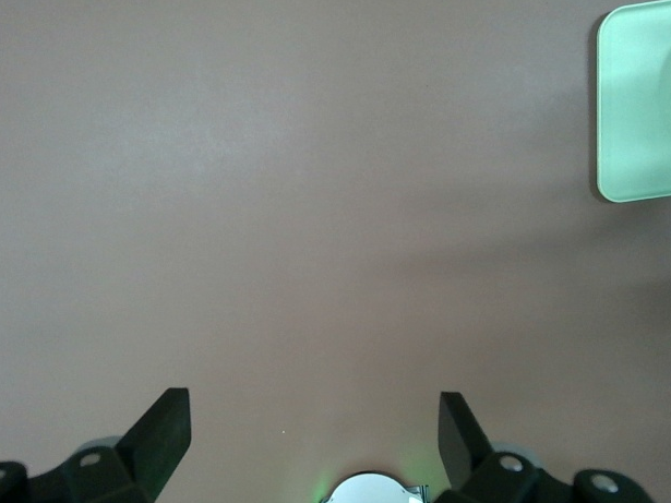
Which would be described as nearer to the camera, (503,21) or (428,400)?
(503,21)

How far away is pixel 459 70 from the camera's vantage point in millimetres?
592

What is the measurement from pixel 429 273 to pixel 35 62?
64.3 cm

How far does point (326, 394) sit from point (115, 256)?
15.76 inches

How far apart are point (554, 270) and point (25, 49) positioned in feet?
2.738

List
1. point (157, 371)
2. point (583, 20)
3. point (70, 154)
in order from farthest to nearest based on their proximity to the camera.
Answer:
1. point (157, 371)
2. point (70, 154)
3. point (583, 20)

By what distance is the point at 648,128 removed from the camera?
0.600 m

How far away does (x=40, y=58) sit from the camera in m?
0.598

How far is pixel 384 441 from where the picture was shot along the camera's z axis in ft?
2.338

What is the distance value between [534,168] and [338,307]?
0.359 metres

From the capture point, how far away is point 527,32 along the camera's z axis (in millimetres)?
580

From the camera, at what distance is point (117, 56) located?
0.596m

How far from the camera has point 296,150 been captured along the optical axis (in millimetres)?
618

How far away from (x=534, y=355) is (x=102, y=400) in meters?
0.719

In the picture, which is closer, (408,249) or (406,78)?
(406,78)

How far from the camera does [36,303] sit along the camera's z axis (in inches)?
26.49

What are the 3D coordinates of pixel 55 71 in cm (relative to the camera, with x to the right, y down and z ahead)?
(-39.6, -25.5, 60.1)

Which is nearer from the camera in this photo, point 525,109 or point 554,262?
point 525,109

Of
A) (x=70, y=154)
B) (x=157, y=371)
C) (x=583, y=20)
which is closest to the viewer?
(x=583, y=20)

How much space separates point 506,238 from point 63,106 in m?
0.679

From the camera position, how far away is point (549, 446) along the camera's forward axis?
0.709m

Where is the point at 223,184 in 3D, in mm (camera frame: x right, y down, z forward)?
(-166, -99, 630)

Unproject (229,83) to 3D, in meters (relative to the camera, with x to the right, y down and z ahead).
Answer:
(-0.150, -0.238, 0.601)
